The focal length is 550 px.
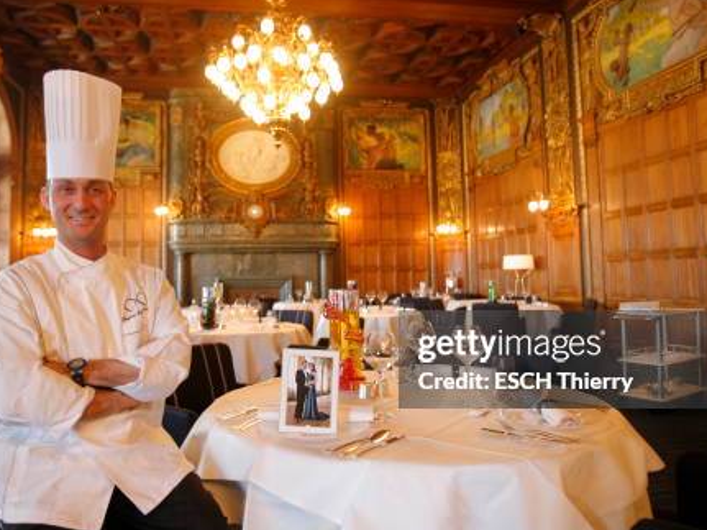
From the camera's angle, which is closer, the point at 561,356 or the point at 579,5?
the point at 561,356

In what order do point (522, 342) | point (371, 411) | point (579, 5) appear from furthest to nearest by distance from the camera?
point (579, 5) → point (522, 342) → point (371, 411)

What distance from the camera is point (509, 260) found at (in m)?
9.59

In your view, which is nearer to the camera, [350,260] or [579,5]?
[579,5]

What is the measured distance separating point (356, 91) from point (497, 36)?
3.53 m

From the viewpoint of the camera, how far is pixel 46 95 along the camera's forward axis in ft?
5.37

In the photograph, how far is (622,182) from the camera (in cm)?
795

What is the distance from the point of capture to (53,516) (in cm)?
141

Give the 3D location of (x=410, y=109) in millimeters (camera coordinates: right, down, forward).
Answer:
(1361, -3769, 13251)

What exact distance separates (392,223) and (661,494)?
1015 cm

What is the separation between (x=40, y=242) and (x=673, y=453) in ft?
37.3

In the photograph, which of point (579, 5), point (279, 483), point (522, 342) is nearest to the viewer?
point (279, 483)

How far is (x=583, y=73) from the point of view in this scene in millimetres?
8674

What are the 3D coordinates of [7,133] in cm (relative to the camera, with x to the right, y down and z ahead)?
(-682, -258, 1017)

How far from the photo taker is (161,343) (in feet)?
5.53

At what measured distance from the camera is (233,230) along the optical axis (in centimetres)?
1205

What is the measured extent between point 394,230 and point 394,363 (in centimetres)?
1101

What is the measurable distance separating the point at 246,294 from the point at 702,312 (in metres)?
8.49

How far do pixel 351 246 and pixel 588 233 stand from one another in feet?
18.5

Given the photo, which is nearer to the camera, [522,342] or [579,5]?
[522,342]

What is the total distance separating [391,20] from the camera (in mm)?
9449

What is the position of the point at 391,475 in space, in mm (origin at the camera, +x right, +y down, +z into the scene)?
(88, 507, 1351)

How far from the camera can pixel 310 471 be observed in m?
1.42
